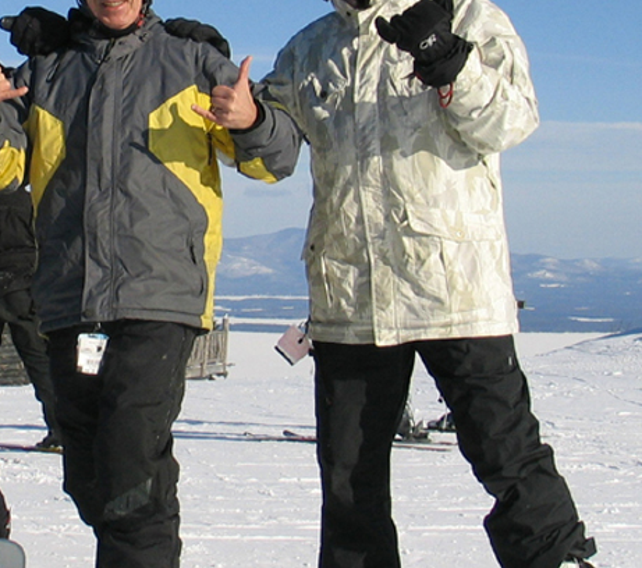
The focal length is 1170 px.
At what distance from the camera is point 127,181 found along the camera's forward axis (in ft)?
9.24

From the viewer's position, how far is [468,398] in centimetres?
290

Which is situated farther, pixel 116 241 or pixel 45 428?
pixel 45 428

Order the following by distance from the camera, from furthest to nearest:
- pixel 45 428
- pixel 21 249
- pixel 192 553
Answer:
pixel 45 428 > pixel 21 249 > pixel 192 553

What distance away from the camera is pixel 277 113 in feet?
9.58

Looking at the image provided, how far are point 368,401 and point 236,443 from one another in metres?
5.69

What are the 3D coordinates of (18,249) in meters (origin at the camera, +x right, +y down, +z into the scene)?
(-1.35, -0.15, 5.18)

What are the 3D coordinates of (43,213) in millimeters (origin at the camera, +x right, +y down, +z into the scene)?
(-702, -178, 2934)

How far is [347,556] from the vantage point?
301cm

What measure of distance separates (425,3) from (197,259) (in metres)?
0.82

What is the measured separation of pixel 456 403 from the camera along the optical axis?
2937mm

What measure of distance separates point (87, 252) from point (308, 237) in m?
0.63

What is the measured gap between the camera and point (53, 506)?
17.3ft

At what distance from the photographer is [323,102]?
10.1 feet

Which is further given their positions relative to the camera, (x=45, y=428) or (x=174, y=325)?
(x=45, y=428)

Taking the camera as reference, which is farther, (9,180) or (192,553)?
(192,553)

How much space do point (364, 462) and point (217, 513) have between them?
96.2 inches

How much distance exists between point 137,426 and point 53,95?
878mm

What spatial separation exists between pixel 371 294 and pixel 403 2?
2.47ft

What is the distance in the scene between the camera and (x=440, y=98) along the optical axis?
113 inches

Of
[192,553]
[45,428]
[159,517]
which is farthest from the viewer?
[45,428]

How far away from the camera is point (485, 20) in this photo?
2.97 metres

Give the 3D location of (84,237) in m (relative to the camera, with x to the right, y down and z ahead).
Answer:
(-0.58, -0.11, 2.83)
